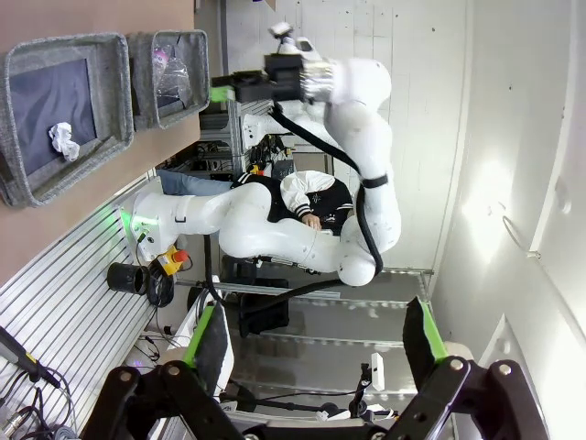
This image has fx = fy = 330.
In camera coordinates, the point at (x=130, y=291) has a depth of 3 ft.
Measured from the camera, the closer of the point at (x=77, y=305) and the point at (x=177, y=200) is the point at (x=77, y=305).
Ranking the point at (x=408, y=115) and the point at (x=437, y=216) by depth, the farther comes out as the point at (x=437, y=216).
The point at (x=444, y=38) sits 9 ft from the camera.
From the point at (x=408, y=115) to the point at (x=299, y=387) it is 10 ft.
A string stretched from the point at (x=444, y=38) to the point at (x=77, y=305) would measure 12 ft.
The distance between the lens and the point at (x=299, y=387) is 10 ft.
